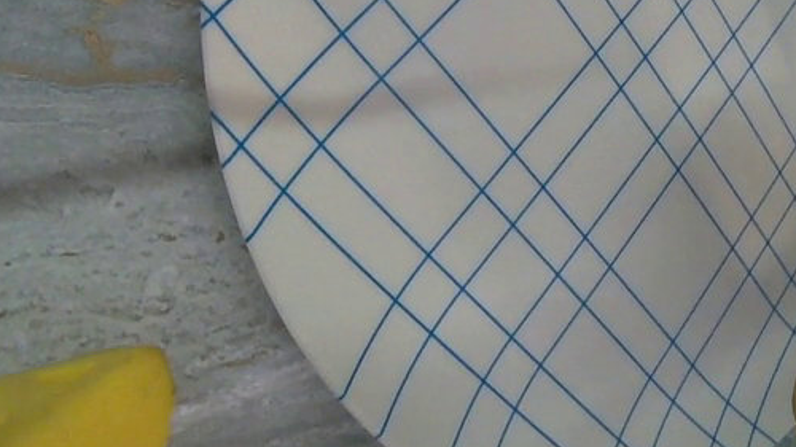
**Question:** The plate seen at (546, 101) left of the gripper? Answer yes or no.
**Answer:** no

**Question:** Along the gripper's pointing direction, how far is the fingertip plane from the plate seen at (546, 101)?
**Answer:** 0.078 m in the pointing direction.

